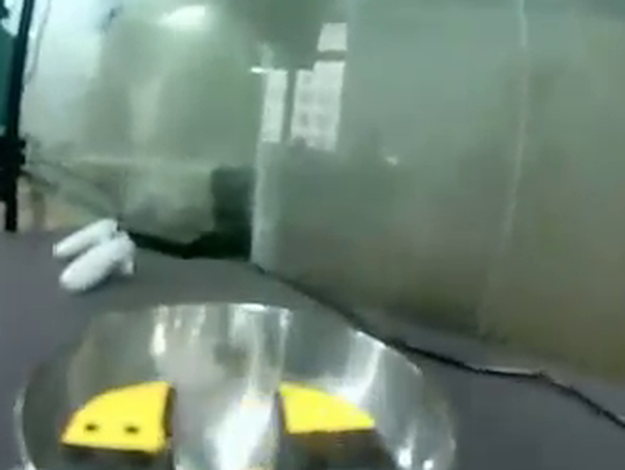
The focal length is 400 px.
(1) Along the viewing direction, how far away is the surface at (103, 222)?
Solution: ~55.5 cm
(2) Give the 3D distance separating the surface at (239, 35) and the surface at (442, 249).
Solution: ~49.0 cm
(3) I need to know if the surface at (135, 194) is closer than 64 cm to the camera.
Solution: nope
